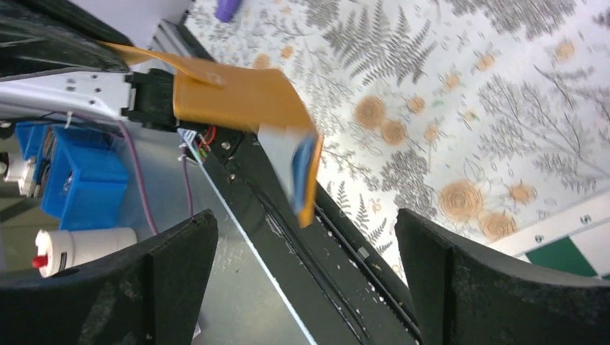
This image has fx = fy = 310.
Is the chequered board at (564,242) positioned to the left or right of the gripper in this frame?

Going by the photo, right.

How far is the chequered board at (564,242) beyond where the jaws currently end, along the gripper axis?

Roughly 46 mm ahead of the tips.

